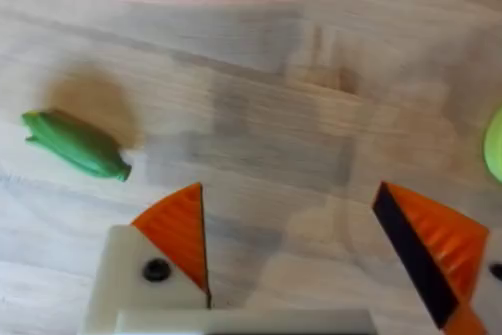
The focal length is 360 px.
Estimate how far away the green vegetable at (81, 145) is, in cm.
28.0
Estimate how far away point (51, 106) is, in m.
0.308
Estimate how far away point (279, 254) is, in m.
0.358
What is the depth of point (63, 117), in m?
0.310
